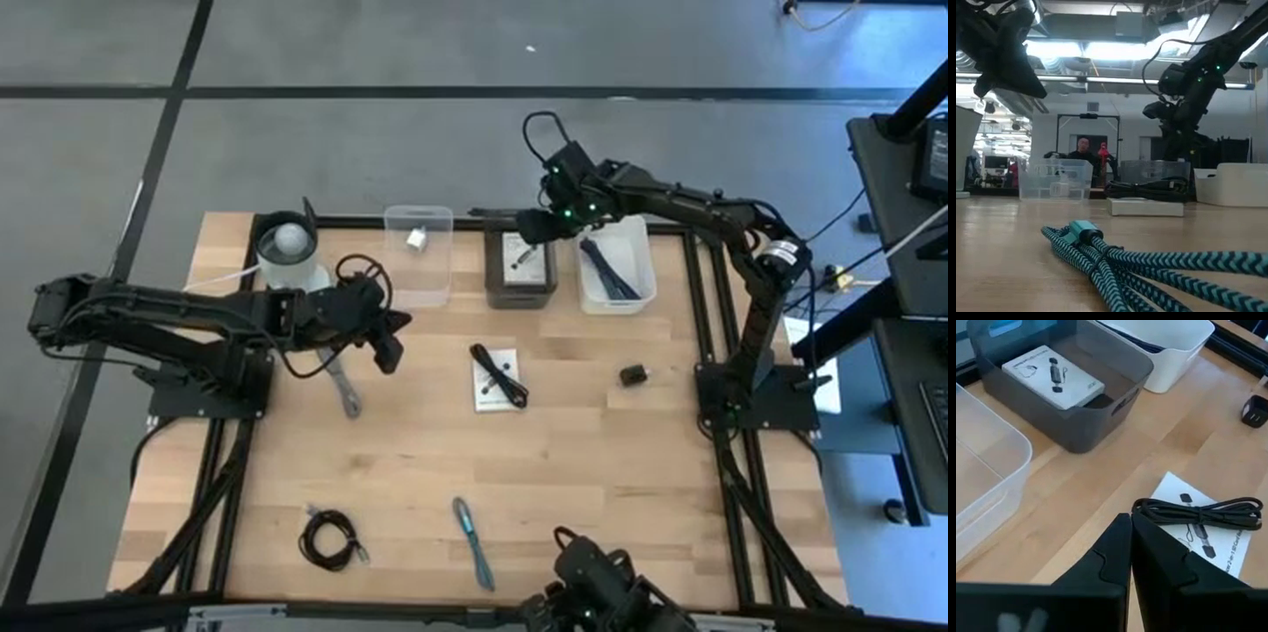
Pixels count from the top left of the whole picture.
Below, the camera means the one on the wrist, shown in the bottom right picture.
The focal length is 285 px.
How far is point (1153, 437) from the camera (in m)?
0.392
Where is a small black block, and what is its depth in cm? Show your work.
Location: (1256, 410)
Edge pixels: (1249, 425), (1263, 397)
Size in the image = √((1263 − 1249)² + (425 − 397)²) = 31 px
True size ≈ 5.0 cm
Depth = focal length × true size ÷ size in the image = 285 × 5.0 ÷ 31 = 46.0 cm
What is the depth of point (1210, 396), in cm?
47.8
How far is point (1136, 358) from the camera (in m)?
0.363
